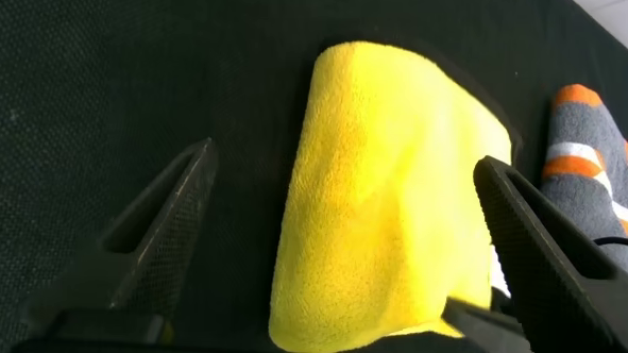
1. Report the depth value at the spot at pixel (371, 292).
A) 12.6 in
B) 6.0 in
B
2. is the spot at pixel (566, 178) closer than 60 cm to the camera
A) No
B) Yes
B
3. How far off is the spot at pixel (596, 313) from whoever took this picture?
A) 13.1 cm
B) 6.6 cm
B
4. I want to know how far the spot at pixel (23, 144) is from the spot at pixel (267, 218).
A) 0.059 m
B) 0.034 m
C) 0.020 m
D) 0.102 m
D
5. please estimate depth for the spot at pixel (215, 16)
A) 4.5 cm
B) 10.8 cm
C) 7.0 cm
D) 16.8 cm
D
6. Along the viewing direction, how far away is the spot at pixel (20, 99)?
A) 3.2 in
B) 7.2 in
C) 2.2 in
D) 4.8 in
D
